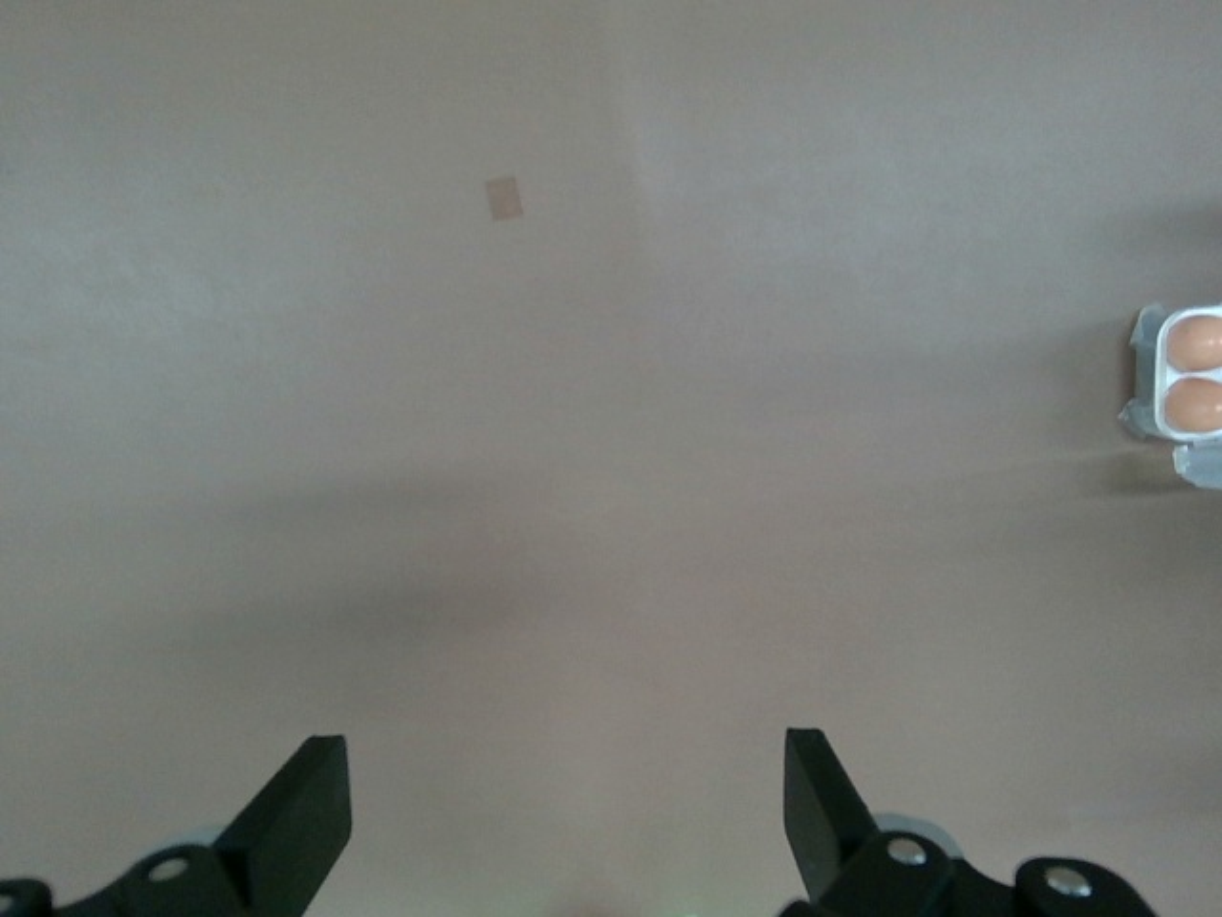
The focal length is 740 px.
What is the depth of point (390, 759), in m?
0.639
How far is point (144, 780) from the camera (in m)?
0.643
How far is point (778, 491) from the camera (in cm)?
59.7
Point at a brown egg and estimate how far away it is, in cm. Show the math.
Pixel: (1194, 339)
Opposite edges: (1194, 316), (1194, 369)
Apparent span = 369 - 316 = 53 px
Actual span ~ 3.9 cm
Distance from the camera = focal length * actual span / apparent span = 740 * 3.9 / 53 = 54.5 cm
